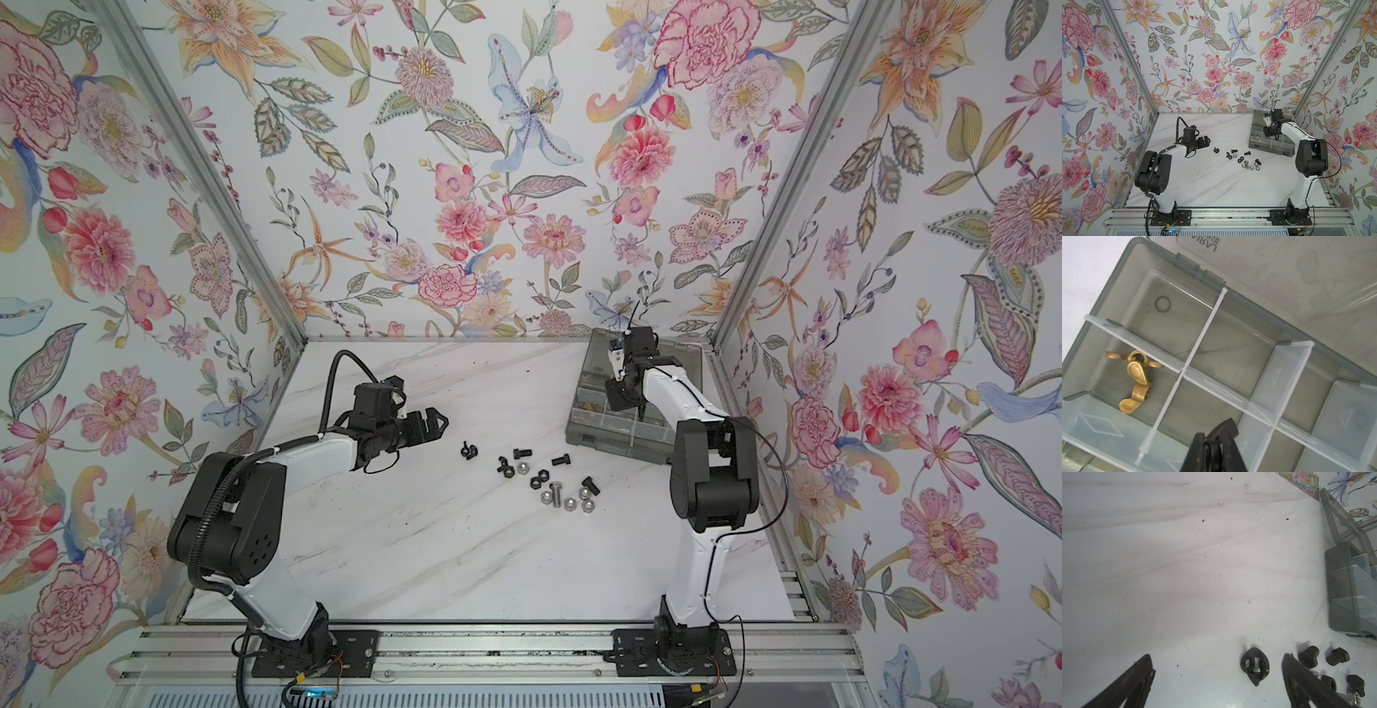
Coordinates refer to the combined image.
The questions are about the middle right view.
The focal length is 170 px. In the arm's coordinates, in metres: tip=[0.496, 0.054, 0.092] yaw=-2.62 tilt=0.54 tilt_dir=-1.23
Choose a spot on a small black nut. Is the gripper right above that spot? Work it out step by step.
Small black nut: pixel (1212, 460)
Spot straight below the gripper: (1213, 445)
Offset right in the image ≈ -0.002 m
Offset up in the image ≈ 0.000 m
Image right, in the arm's axes = (cos(yaw), sin(yaw)) = (cos(-2.62), sin(-2.62)) = (-0.867, -0.498)
Image up, in the arm's axes = (-sin(yaw), cos(yaw)) = (0.498, -0.867)
Move = offset right × image right + offset up × image up = -0.002 × (-0.867, -0.498) + 0.000 × (0.498, -0.867) = (0.002, 0.001) m
Goal = tip + move = (0.496, 0.054) + (0.002, 0.001) = (0.498, 0.055) m
Length of the move = √(0.002² + 0.001²) = 0.002 m
Lined up (within 0.02 m)? 0.002 < 0.02, so yes
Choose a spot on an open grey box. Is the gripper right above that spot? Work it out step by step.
Open grey box: pixel (1101, 306)
Spot straight below the gripper: (1213, 445)
Offset right in the image ≈ -0.079 m
Offset up in the image ≈ 0.079 m
Image right, in the arm's axes = (cos(yaw), sin(yaw)) = (cos(-2.62), sin(-2.62)) = (-0.867, -0.498)
Image up, in the arm's axes = (-sin(yaw), cos(yaw)) = (0.498, -0.867)
Move = offset right × image right + offset up × image up = -0.079 × (-0.867, -0.498) + 0.079 × (0.498, -0.867) = (0.108, -0.029) m
Goal = tip + move = (0.496, 0.054) + (0.108, -0.029) = (0.604, 0.025) m
Length of the move = √(0.108² + (-0.029)²) = 0.112 m
Lined up (within 0.02 m)? 0.112 ≥ 0.02, so no
